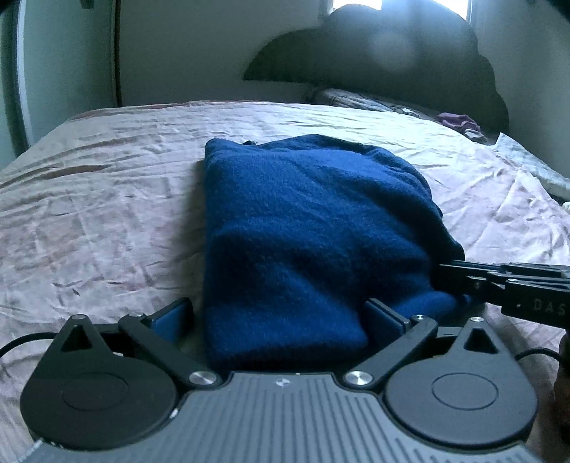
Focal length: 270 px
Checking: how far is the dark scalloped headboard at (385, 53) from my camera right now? I'd say 1162 mm.
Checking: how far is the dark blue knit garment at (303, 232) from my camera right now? I'd say 140 mm.
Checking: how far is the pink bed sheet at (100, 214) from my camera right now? I'd say 207 mm.
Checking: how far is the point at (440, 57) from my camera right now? I'd say 1148 mm.
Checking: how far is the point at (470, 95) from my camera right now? I'd say 1300 mm.
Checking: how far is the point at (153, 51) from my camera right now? I'd say 1040 mm.
